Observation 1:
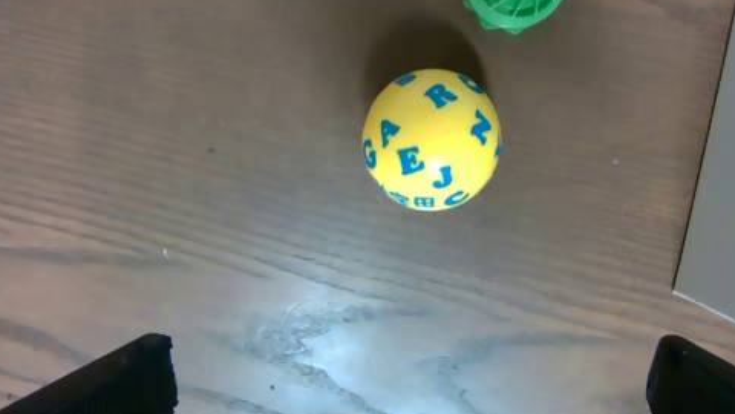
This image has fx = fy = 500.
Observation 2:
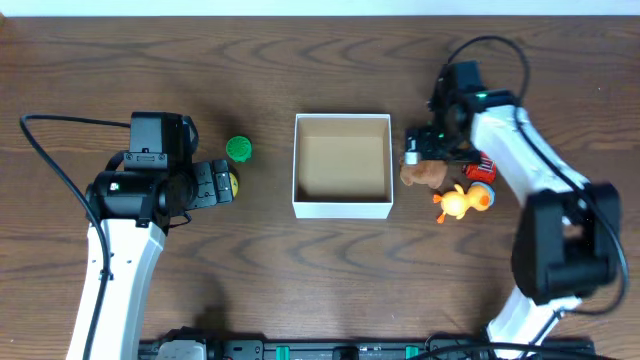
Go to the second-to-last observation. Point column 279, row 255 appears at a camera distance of 28 cm.
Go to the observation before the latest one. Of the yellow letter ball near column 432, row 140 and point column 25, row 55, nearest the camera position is the yellow letter ball near column 432, row 140.
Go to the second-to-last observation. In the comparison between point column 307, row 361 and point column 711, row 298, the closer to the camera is point column 711, row 298.
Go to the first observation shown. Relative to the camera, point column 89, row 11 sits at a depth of 27 cm.
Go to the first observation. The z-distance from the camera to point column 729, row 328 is 27 cm.
